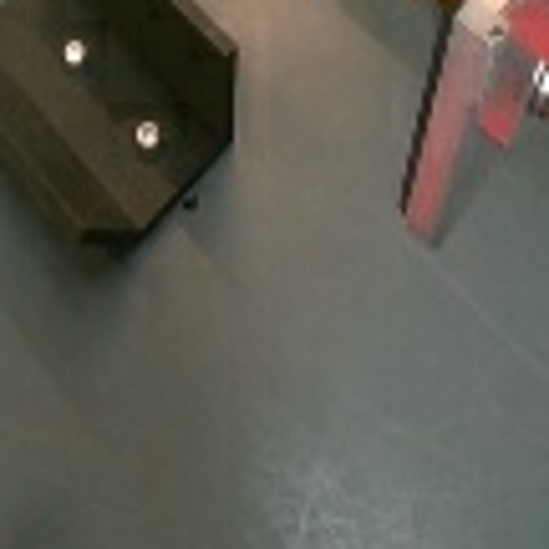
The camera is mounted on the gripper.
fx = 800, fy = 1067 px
> How far into the scene is the surface at <226, 251>, counting from the camera?
1: 65 cm 2: 34 cm
2
> How far into the scene is the fixture at <94, 99>, counting from the camera?
1: 63 cm 2: 11 cm 3: 35 cm 4: 20 cm
3
> How far into the scene is the surface at <185, 510>, counting from the camera?
1: 30 cm 2: 12 cm 3: 19 cm
1
> How far into the scene is the surface at <327, 17>, counting from the camera?
1: 60 cm 2: 25 cm 3: 16 cm 4: 39 cm
4
